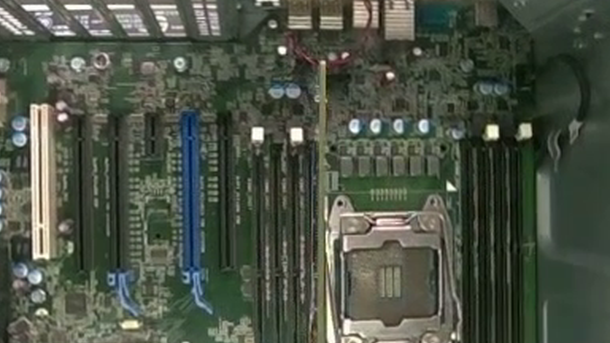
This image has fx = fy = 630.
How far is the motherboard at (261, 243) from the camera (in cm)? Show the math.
Real span ~ 30.6 cm
Edges: (10, 267), (532, 218)
Apparent span = sqrt((532 - 10)**2 + (267 - 218)**2) = 524 px
Distance from the camera = focal length * real span / apparent span = 630 * 30.6 / 524 = 36.8 cm
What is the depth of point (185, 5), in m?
0.297
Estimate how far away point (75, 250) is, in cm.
35.4
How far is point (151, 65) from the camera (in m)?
0.363
